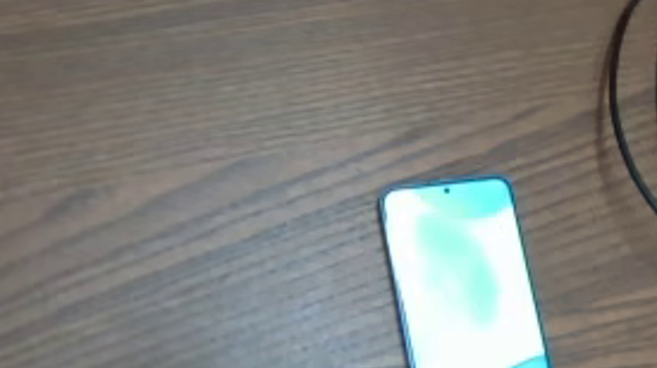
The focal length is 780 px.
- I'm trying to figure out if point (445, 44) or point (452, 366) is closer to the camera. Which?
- Point (452, 366)
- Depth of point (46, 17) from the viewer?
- 0.43 m
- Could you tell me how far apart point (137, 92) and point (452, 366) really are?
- 0.22 m
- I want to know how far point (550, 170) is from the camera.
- 0.44 m
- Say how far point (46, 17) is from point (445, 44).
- 0.22 m
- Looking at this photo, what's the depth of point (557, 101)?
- 0.46 m
